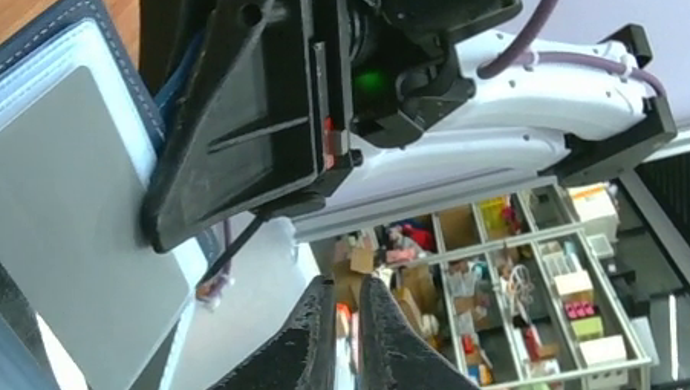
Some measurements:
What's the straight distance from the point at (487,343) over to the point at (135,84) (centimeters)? About 481.7 centimeters.
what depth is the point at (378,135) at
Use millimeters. I'd estimate 378 millimeters.
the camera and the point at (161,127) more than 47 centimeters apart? nope
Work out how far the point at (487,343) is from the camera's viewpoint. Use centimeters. Its depth is about 474.6 centimeters.
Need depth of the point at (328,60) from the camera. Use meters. Somewhere near 0.253 meters.
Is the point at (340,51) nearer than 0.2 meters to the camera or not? nope
